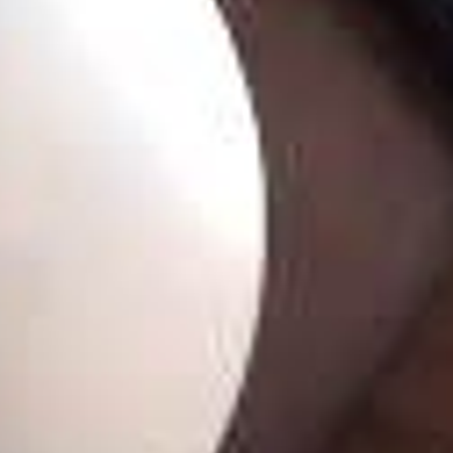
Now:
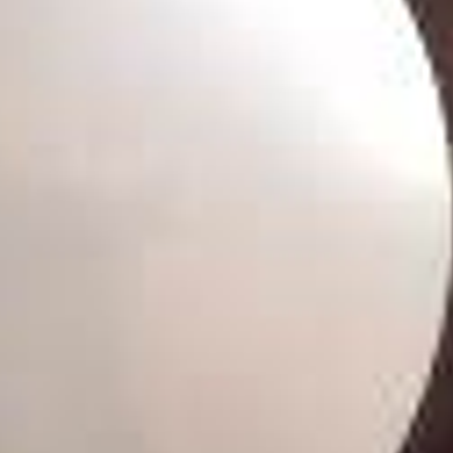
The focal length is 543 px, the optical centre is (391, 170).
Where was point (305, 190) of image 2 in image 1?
[112, 216]
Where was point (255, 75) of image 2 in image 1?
[73, 103]
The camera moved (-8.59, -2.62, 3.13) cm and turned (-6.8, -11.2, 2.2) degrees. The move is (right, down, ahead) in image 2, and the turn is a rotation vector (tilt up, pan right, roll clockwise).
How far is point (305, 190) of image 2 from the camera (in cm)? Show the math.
In image 1: (112, 216)
Lens distortion: too large to triangulate
Estimated depth ~ 48.8 cm
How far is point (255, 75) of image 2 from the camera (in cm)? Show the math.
In image 1: (73, 103)
Lens distortion: too large to triangulate
Estimated depth ~ 47.3 cm
